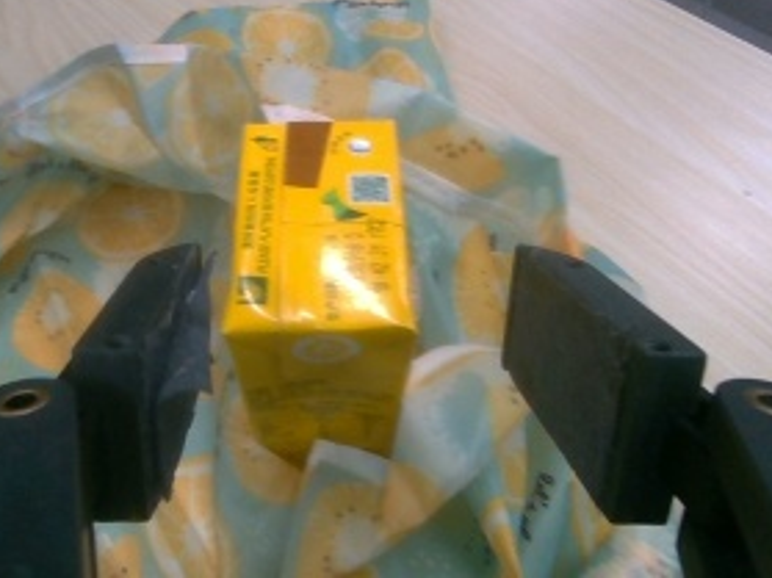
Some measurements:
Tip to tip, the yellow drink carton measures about 8.3 cm.
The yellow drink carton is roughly 3.9 cm across.
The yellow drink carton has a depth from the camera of 12.4 cm.
